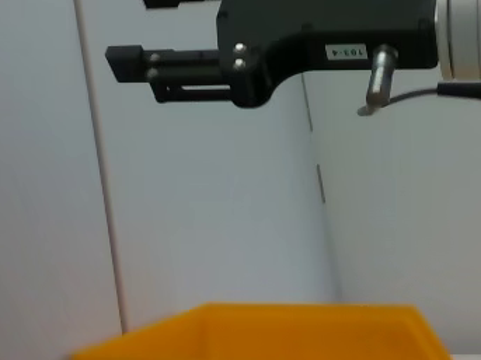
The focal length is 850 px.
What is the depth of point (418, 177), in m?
0.91
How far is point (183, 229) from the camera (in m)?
0.71
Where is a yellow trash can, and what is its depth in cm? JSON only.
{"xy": [219, 350], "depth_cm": 64.7}
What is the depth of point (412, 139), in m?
0.92
